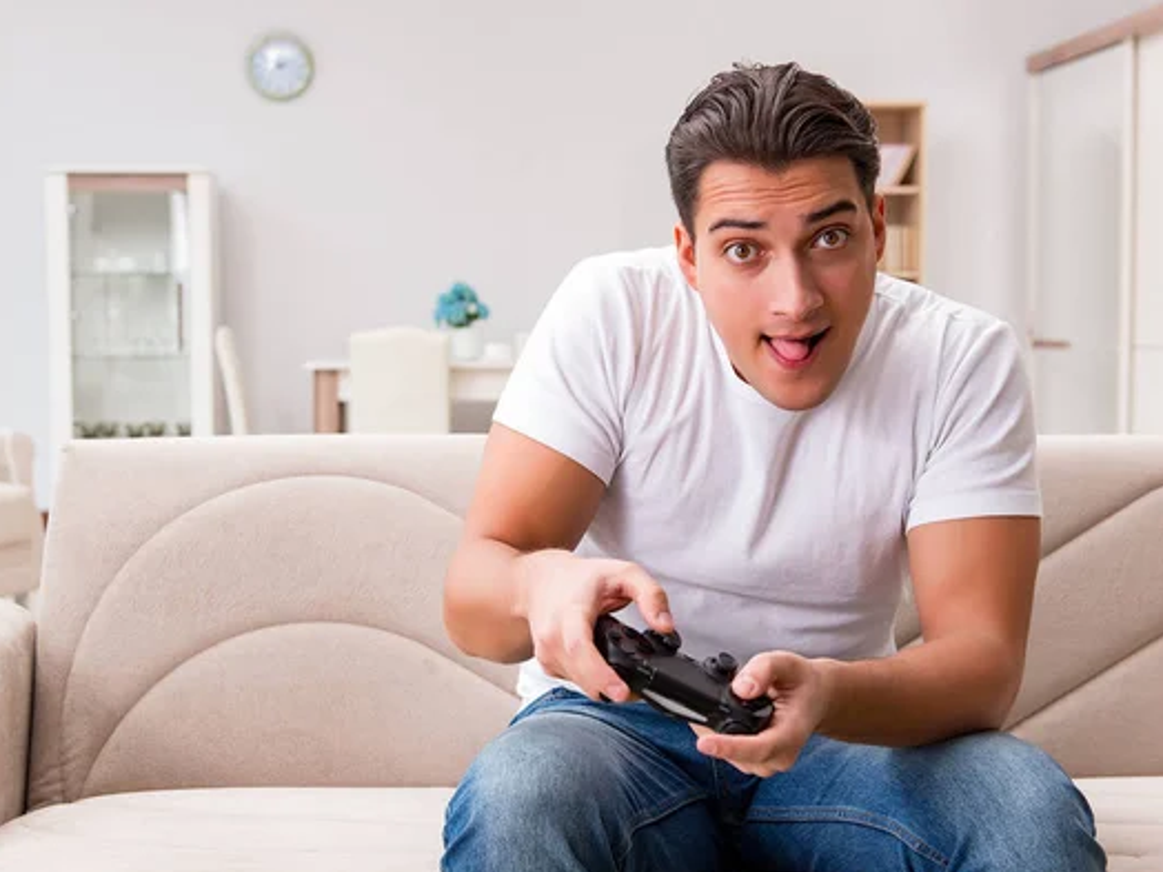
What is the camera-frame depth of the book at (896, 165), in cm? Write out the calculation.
Opposite edges: (894, 143), (894, 187)
Physical size across the line of sight ≈ 16.7 cm
Size in pixels = 187 - 143 = 44 px
Focal length ≈ 1710 px
Distance from the camera = focal length × physical size / size in pixels = 1710 × 16.7 / 44 = 649.0 cm
